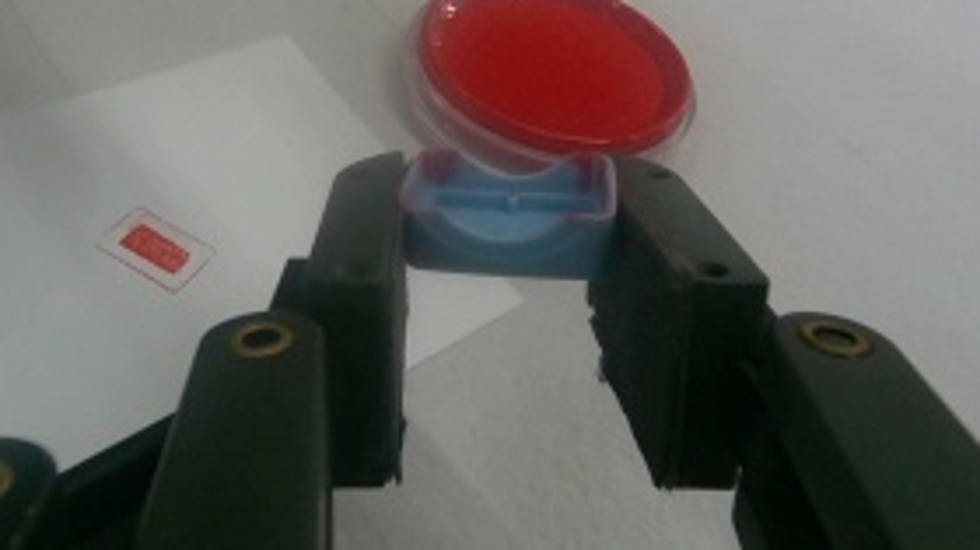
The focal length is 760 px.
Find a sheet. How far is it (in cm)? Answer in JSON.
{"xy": [43, 264], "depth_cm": 15.2}
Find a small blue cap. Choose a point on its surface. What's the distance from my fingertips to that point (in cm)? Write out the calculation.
Where the fingertips would meet: pixel (492, 218), depth ~ 11.2 cm
Small blue cap: pixel (509, 215), depth ~ 8.1 cm
Ahead = object depth - fingertip depth = 8.1 - 11.2 = -3.1 cm
Right of the fingertips ~ -0.1 cm
Down from the fingertips ~ -0.2 cm
Distance = sqrt(ahead**2 + right**2 + down**2) = sqrt((-3.1)**2 + (-0.1)**2 + (-0.2)**2) = 3.1 cm
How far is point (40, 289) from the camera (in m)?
0.15
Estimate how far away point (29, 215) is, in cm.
16.0
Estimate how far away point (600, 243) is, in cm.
8.3
